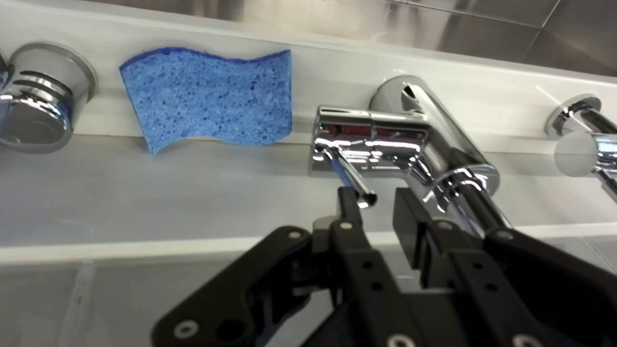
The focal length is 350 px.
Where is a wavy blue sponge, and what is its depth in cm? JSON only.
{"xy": [212, 97], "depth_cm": 24.3}
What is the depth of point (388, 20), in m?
0.40
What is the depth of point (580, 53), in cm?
43.6
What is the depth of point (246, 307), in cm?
8.9
